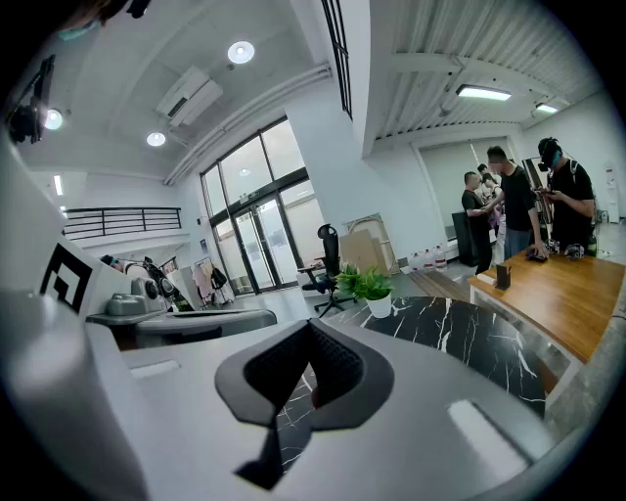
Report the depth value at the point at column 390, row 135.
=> 2387 mm or so.
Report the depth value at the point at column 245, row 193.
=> 3706 mm or so.
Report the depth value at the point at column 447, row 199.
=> 2401 mm or so.
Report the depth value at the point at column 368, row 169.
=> 2686 mm or so.
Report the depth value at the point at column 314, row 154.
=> 2902 mm or so.
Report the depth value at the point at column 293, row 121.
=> 2881 mm or so.
